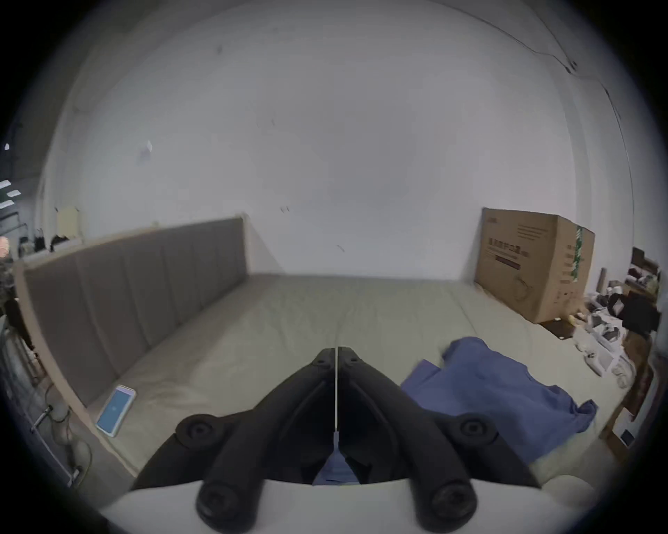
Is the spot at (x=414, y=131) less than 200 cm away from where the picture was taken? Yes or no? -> yes
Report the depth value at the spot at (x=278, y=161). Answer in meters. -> I'd say 1.030 m.
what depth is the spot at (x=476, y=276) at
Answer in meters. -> The camera is 1.119 m from the spot at (x=476, y=276).
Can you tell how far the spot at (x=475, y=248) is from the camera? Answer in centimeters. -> Estimated at 109.5 cm.
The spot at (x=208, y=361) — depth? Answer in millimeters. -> I'd estimate 440 mm.
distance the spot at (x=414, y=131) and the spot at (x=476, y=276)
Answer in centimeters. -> That's roughly 101.4 cm.
